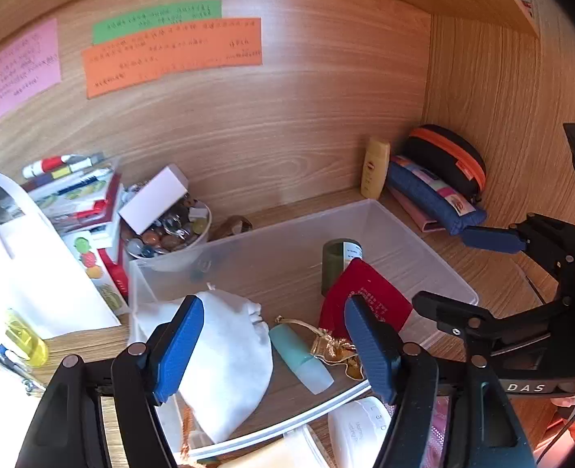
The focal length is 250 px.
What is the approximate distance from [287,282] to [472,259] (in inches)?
10.82

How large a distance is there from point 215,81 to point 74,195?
19.2 centimetres

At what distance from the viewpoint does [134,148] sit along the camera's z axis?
23.9cm

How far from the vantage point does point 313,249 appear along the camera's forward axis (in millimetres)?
264

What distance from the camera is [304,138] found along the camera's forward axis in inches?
13.14

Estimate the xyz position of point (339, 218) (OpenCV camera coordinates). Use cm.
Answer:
(5.4, -1.6, 25.4)

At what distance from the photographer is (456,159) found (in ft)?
0.974

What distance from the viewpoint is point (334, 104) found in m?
0.319

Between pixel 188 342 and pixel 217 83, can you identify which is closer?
pixel 188 342

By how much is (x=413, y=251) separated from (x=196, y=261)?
20.3 cm

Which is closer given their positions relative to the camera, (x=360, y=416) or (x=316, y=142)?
(x=360, y=416)

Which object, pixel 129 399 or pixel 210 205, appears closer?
pixel 129 399

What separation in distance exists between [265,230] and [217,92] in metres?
0.173

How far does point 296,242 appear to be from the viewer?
247 mm

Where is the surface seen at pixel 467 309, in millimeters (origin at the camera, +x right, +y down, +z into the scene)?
(96, 40, 103)

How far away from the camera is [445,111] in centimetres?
33.7

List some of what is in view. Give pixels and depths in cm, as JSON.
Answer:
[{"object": "white drawstring pouch", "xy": [230, 362], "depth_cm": 15.0}, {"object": "gold organza bag", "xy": [332, 348], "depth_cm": 18.2}, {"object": "pale teal tube", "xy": [301, 358], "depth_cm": 18.2}]

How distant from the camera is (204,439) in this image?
0.120 metres
